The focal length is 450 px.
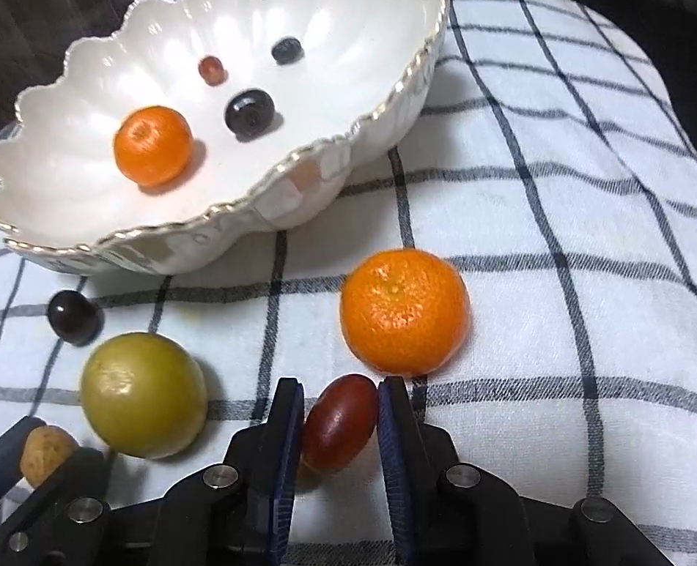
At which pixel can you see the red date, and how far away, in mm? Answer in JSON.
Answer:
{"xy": [339, 422], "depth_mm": 125}

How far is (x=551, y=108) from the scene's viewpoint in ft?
0.714

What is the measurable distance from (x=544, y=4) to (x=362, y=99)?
19.2 centimetres

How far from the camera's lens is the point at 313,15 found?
281 millimetres

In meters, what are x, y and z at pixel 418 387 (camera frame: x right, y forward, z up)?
(0.025, 0.157, -0.037)

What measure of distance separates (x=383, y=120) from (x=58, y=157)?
0.737ft

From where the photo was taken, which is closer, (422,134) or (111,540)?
(111,540)

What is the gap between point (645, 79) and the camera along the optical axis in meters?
0.223

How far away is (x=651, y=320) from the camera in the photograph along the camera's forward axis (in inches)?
5.68

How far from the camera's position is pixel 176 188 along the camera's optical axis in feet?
0.769

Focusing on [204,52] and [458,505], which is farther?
[204,52]

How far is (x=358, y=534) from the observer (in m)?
0.132

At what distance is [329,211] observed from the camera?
0.695 feet

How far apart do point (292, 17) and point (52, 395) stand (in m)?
0.291

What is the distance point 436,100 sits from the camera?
238 mm

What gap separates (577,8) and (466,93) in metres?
0.176

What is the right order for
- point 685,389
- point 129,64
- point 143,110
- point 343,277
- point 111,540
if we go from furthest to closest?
point 129,64, point 143,110, point 343,277, point 685,389, point 111,540

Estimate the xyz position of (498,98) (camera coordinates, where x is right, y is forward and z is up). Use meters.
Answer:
(0.085, 0.231, 0.104)
